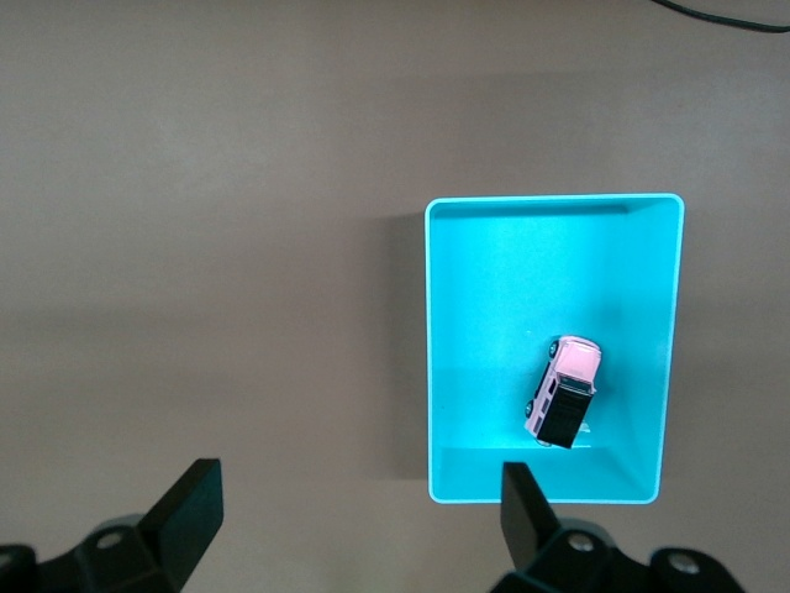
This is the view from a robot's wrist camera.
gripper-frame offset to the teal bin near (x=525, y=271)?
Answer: 6.5 inches right, 1.8 inches up and 15.9 inches forward
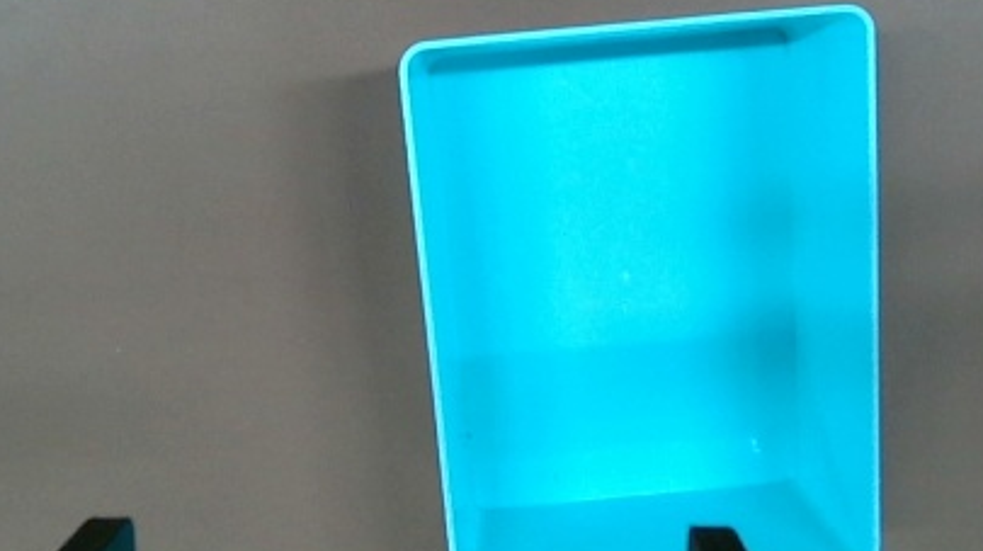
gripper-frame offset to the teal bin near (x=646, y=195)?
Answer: 4.7 inches right, 0.5 inches up and 16.9 inches forward
